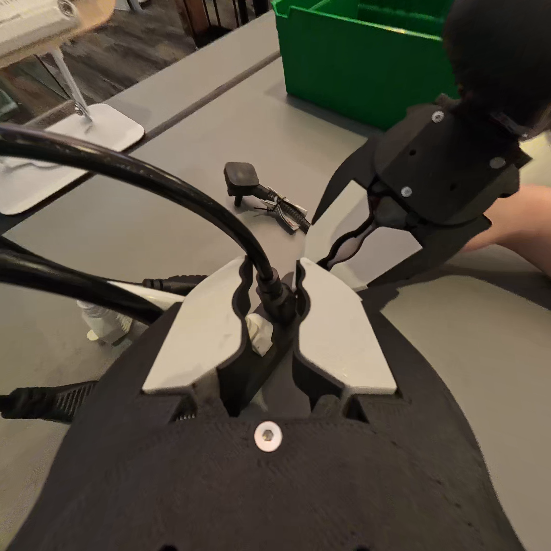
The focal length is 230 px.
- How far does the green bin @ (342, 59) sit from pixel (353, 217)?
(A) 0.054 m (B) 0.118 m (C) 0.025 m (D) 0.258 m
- D
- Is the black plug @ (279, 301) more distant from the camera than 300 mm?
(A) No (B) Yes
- A
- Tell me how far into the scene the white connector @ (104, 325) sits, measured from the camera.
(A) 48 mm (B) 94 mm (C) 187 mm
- C
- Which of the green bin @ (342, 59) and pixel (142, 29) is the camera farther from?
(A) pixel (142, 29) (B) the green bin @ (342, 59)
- A
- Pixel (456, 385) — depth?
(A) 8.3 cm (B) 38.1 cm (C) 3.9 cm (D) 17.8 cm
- D
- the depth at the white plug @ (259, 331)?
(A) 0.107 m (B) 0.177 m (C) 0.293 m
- B
